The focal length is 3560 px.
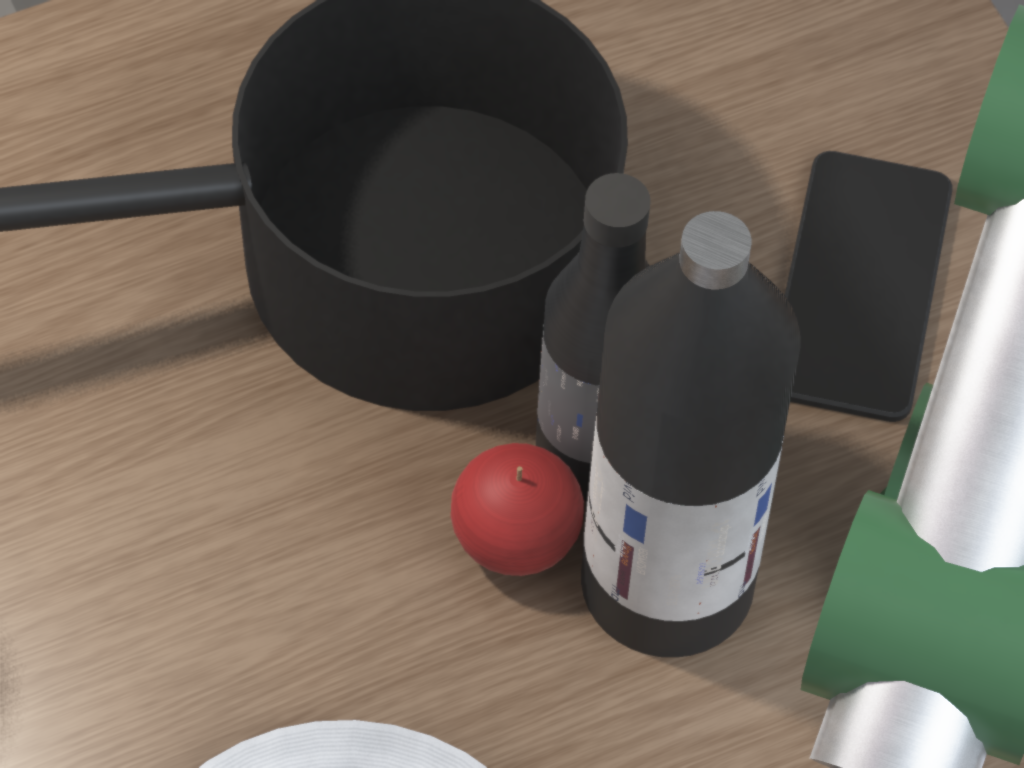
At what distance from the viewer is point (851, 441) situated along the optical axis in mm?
1844

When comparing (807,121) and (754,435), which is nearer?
(754,435)

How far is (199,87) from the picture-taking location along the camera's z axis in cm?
194.7

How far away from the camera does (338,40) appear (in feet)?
6.135

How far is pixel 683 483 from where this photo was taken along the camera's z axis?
1626 mm

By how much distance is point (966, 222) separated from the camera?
75.45 inches

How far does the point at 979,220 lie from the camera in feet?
6.291

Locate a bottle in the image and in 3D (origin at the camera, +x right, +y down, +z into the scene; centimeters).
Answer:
[687, 443], at (7.9, 2.7, 159.5)

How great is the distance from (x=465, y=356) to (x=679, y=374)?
253 mm

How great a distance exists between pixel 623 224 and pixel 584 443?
0.174 meters

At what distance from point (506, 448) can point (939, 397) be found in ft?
1.177

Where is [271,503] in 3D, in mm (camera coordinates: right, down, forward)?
(-122, 61, 1814)

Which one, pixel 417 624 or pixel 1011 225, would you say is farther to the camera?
pixel 417 624

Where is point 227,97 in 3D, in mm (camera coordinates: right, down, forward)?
(-155, -156, 1944)

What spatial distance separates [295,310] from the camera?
1808 mm

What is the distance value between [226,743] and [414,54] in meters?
0.395

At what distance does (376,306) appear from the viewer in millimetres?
1760

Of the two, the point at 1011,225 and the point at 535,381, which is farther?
the point at 535,381

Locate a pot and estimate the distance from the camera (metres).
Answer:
(397, 190), 1.911 metres
